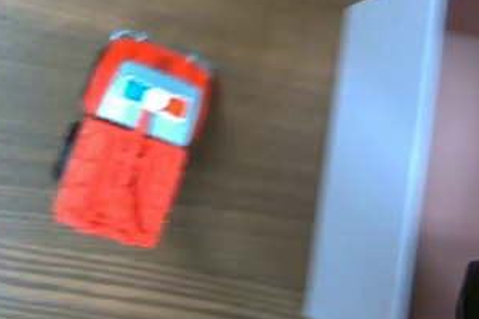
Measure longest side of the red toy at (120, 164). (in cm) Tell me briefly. Roughly 9.3 cm at its longest.
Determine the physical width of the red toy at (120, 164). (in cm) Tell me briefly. 4.8 cm or so.
